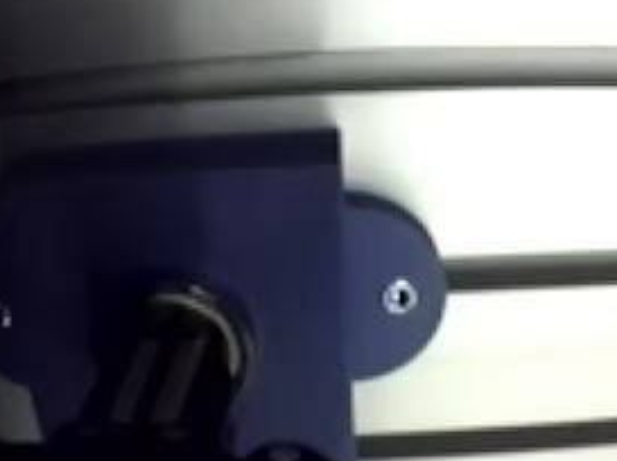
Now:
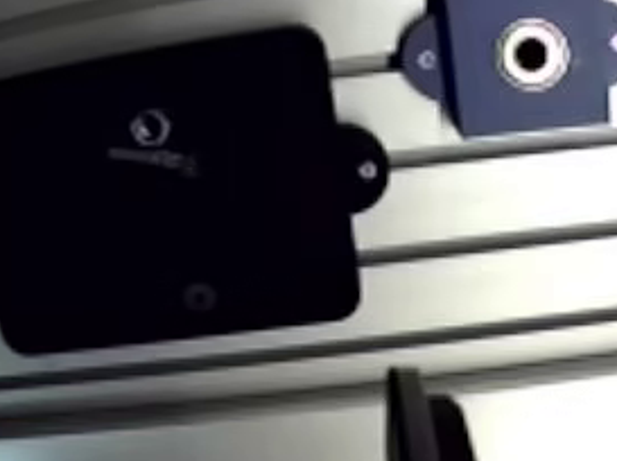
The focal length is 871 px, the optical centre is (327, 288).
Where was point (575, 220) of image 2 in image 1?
out of view
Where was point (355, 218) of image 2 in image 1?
out of view
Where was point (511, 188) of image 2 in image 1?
out of view
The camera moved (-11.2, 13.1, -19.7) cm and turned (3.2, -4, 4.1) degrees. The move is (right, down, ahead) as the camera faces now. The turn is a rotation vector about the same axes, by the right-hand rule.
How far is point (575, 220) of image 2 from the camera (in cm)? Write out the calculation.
Same point in image 1: out of view, so can't triangulate
Depth by eye ≈ 44.2 cm
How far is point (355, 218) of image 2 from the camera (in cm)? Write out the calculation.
Same point in image 1: out of view, so can't triangulate
Depth by eye ≈ 44.6 cm
